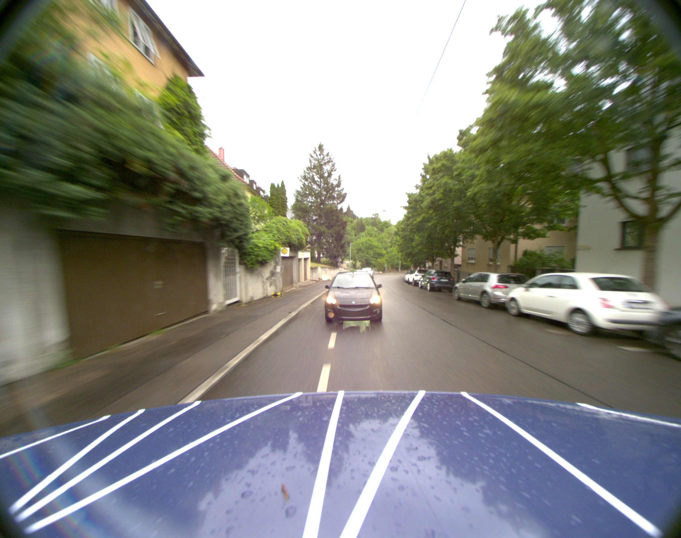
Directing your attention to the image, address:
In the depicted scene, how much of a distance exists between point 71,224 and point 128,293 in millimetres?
2057

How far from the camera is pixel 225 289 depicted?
28.0ft

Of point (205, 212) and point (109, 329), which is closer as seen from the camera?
point (109, 329)

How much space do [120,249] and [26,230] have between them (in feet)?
4.48

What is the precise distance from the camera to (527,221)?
37.1 ft

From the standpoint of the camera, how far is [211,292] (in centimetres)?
733

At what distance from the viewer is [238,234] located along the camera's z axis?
713 centimetres

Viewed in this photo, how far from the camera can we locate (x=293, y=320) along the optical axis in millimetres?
7902

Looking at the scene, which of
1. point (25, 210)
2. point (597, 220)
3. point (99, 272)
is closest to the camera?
point (25, 210)

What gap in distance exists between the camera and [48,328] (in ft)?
11.2

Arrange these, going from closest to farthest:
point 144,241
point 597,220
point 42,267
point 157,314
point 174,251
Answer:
1. point 42,267
2. point 144,241
3. point 157,314
4. point 174,251
5. point 597,220

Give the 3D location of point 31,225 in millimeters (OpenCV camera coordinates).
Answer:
(-3575, -535, 2756)

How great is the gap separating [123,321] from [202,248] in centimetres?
289

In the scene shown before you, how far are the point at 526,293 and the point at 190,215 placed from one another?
9349 mm

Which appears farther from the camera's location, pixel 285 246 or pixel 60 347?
pixel 285 246

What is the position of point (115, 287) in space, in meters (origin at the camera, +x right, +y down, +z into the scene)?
(-4.23, 0.29, 4.46)

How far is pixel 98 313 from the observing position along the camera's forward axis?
13.7 feet

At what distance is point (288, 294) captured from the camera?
1537cm

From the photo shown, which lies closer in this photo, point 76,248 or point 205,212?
point 76,248

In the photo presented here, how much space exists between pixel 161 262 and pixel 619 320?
1007 centimetres

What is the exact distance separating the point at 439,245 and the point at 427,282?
6.30 meters

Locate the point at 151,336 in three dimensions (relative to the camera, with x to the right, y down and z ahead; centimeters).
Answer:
(-417, 142, 525)

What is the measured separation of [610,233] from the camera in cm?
1056
